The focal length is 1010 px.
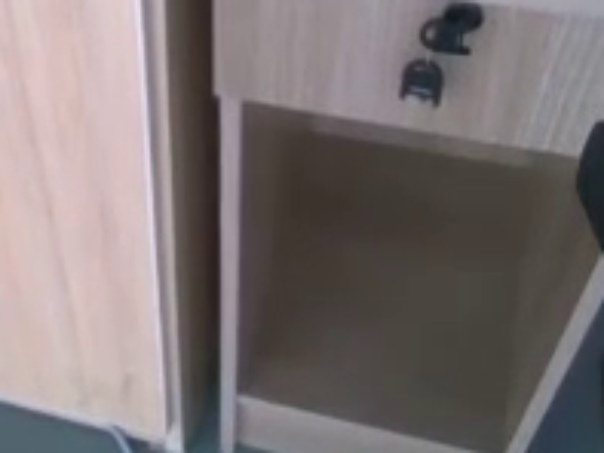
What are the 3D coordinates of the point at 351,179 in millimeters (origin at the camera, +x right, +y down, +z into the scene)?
(48, -49, 1081)

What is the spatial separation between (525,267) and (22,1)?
56.6cm

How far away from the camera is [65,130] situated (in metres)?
0.647

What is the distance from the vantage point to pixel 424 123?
2.019 ft

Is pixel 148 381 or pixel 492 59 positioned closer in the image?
pixel 492 59

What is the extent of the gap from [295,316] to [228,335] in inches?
6.24

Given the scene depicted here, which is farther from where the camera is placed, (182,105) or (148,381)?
(148,381)

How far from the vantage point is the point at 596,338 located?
112.9 cm

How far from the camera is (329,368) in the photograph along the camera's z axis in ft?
3.152

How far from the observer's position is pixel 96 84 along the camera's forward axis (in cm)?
61.2

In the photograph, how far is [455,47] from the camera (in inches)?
21.72

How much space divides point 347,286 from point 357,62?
0.454 meters

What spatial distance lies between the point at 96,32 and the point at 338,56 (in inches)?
5.55

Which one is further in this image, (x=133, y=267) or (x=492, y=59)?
(x=133, y=267)

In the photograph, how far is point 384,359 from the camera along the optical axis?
3.186 ft

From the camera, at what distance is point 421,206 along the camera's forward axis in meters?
1.070

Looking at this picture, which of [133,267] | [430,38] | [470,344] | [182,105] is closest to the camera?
[430,38]

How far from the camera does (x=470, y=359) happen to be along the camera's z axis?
979 millimetres

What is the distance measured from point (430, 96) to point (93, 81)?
20.0 centimetres

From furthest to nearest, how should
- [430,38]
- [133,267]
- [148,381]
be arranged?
1. [148,381]
2. [133,267]
3. [430,38]

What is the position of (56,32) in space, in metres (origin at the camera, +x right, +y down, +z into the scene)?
(-0.146, -0.116, 0.587)

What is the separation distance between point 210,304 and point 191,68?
284 mm

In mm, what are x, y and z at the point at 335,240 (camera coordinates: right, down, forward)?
(31, 14, 1040)
